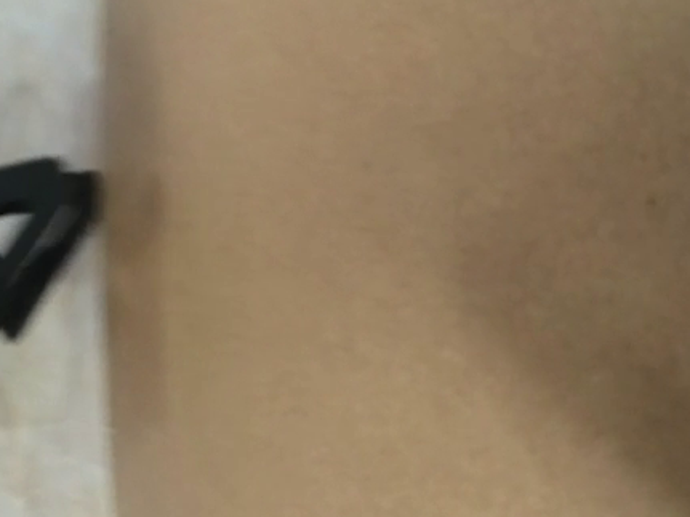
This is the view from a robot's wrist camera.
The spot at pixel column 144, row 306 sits 12.0 inches from the camera.
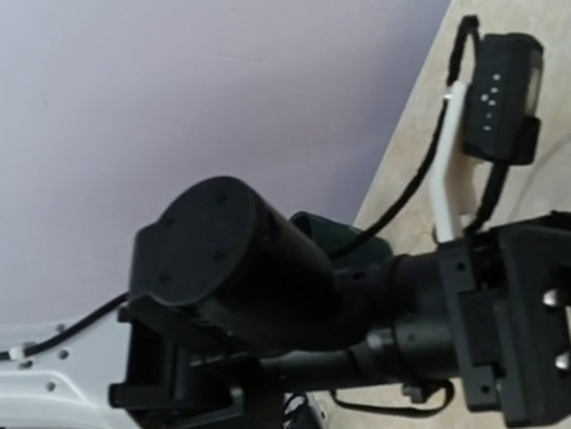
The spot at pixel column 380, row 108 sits 27.3 inches from the camera.
